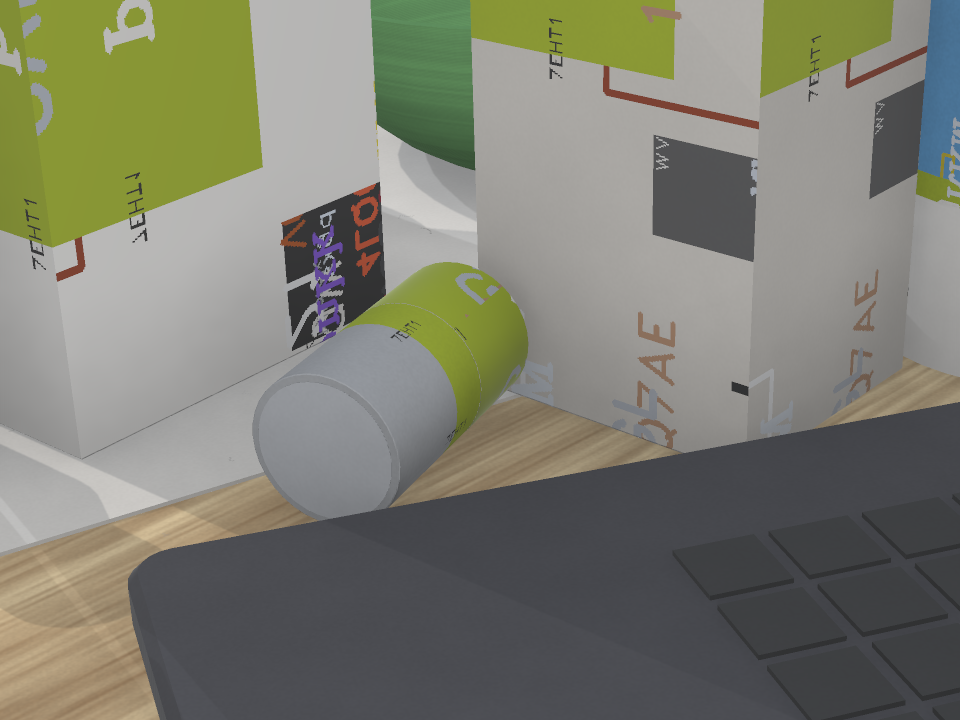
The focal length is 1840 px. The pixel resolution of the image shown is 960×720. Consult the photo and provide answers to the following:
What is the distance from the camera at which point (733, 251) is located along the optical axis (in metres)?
0.360

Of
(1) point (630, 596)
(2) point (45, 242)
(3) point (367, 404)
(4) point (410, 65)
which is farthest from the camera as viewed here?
(4) point (410, 65)

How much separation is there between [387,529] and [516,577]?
2.9 cm

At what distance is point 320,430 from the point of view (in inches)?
14.03

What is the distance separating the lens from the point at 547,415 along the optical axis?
1.338ft

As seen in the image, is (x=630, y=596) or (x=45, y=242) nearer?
(x=630, y=596)

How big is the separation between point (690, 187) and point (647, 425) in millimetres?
56

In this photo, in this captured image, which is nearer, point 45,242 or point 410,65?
point 45,242

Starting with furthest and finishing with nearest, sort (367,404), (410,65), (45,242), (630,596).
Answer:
(410,65) → (45,242) → (367,404) → (630,596)

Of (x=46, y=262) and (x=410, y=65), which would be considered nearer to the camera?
(x=46, y=262)

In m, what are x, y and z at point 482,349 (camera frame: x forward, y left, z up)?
(0.382, -0.001, 0.002)

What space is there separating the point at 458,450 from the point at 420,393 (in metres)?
0.036

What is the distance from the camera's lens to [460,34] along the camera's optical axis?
48.6 cm

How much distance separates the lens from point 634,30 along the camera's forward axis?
357 mm

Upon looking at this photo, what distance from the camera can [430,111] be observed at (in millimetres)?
512

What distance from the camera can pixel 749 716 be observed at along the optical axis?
0.941 feet

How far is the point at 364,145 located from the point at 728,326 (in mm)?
113

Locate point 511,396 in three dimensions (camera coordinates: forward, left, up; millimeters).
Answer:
(415, -7, -8)

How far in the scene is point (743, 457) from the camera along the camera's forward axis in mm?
363

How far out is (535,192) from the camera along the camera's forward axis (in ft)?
1.278

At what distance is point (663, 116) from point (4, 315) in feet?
0.477

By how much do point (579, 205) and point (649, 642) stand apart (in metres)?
0.110

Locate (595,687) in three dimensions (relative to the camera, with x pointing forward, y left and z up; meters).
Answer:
(0.295, -0.018, -0.052)
